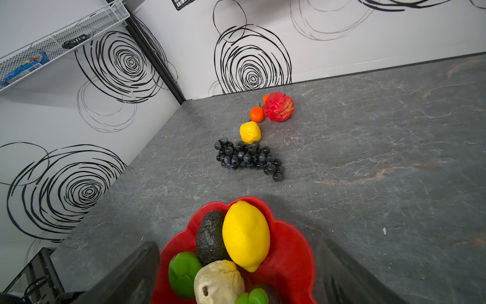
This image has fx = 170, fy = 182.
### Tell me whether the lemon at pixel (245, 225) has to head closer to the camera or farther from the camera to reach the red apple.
farther

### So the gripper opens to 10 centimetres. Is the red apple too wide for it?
no

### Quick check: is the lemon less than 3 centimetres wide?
no

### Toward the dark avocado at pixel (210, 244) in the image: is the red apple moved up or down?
down

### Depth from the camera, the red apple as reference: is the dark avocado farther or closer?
closer

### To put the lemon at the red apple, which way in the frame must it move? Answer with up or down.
up

